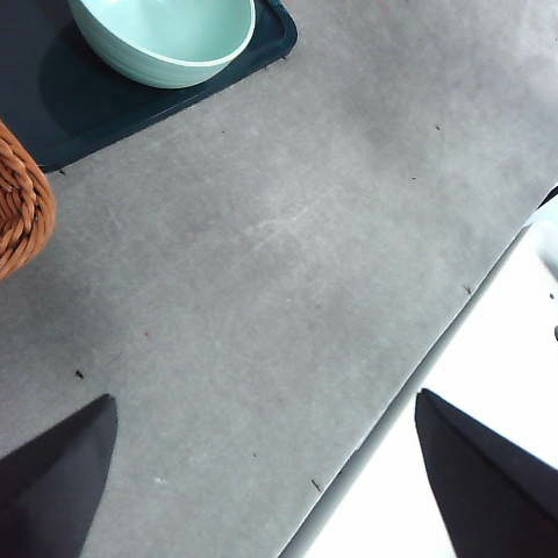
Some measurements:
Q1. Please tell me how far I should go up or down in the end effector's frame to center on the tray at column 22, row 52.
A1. The up/down offset of the tray at column 22, row 52 from the tool axis, in the end effector's frame, is 88 millimetres up.

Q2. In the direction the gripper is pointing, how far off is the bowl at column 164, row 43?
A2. Estimated 311 millimetres.

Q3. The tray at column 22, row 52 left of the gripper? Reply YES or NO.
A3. YES.

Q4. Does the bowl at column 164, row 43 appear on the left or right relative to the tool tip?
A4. Left, no doubt.

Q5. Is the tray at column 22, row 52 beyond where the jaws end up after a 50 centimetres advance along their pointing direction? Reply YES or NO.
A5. NO.

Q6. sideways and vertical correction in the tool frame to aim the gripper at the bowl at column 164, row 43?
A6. It's 75 millimetres to the left and 97 millimetres up in the gripper's frame.

